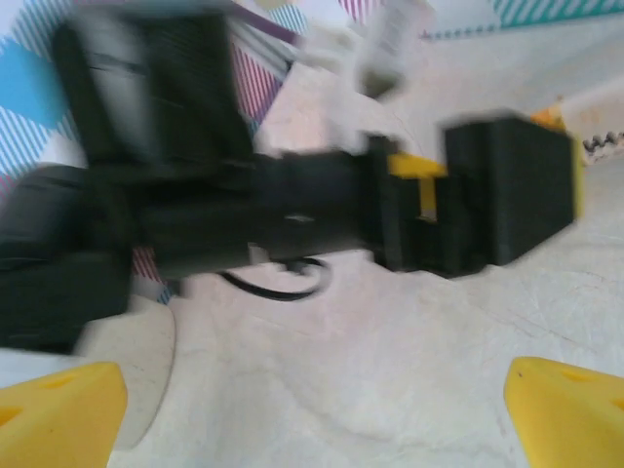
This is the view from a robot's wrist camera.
- Depth of point x=467, y=358 from the viewer (centimetres)? Number only.
= 23.3
- Report the depth value at point x=364, y=160. Use centimetres. Number only.
= 18.3
- Determine whether point x=590, y=146 is located at a distance greater than 40 centimeters from the camera.
= No.
- So how much further back is point x=46, y=325 than point x=94, y=451, then (centimetres)? Number only.
= 7.5
- Camera-to-point x=583, y=382 range (centimetres)? Number only.
= 7.5
- Tell me the distance between point x=46, y=325 and point x=94, y=451. Use centimetres. Number only.
= 9.8
- What is the distance between point x=583, y=382 and point x=435, y=305, measured point to point (centimetres)? Number only.
= 19.3
- How far is point x=435, y=305 from where the picture was taken (centimetres)? Number only.
= 26.4
